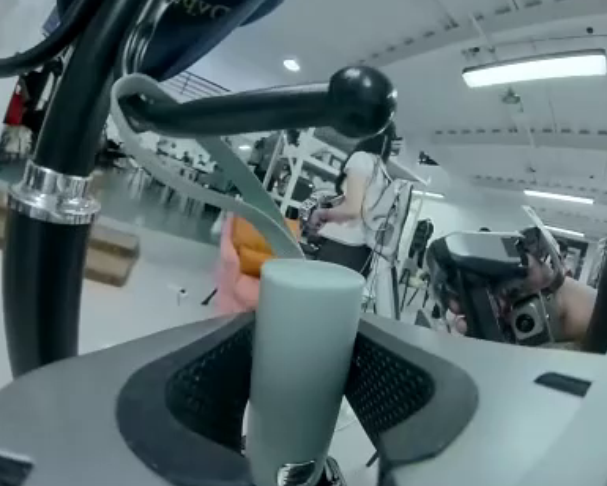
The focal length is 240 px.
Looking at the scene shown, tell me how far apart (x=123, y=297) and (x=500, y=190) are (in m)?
5.212

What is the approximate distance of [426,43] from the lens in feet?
4.883

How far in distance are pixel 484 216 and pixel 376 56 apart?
10.789 feet

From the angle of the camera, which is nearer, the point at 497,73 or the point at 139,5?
the point at 139,5

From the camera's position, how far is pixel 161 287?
5.706 ft

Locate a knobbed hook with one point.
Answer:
(267, 109)

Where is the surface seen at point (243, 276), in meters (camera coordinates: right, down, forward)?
(-0.382, 0.224, 1.527)

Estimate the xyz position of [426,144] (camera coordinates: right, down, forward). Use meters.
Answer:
(1.977, -1.496, 3.319)

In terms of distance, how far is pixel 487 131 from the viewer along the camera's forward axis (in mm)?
2528

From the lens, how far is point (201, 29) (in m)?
0.095

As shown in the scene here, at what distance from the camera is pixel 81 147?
8.4 cm

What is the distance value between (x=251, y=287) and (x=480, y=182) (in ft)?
14.141

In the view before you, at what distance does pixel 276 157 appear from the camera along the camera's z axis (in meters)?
2.310

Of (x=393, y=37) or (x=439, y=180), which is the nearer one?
(x=393, y=37)

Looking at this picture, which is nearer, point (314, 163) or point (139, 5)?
point (139, 5)

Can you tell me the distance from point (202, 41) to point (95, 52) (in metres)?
0.060

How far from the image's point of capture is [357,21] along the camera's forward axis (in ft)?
5.200

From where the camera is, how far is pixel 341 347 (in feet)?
0.292
